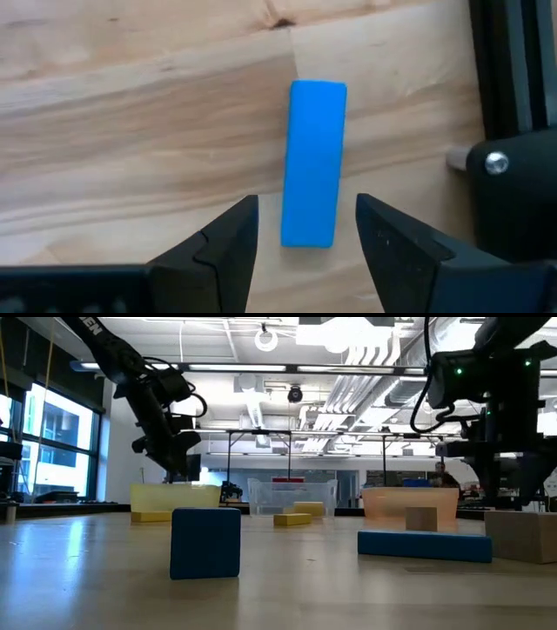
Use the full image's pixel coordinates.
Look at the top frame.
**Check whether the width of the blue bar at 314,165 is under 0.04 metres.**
yep

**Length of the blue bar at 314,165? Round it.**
approx. 8 centimetres

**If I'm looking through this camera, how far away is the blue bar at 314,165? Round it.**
approx. 13 centimetres

